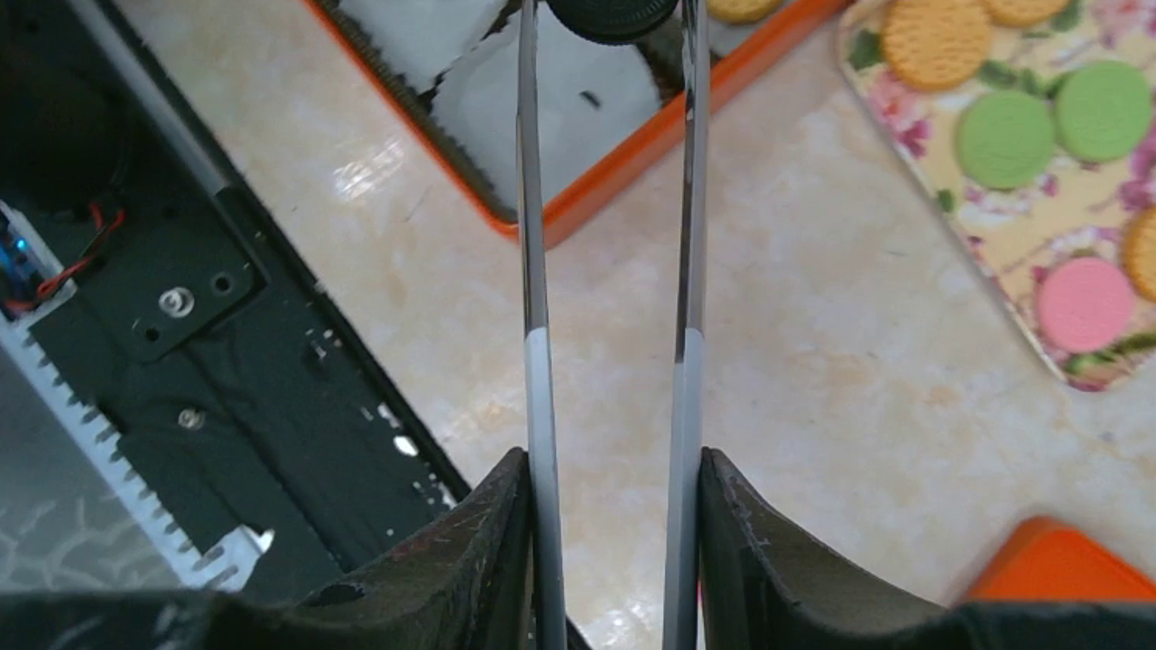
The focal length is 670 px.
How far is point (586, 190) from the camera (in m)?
0.265
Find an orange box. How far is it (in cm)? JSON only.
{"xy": [647, 139], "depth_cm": 26.3}
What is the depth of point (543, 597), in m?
0.122
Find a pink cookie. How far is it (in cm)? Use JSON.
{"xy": [1086, 294], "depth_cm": 31.1}
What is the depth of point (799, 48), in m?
0.312
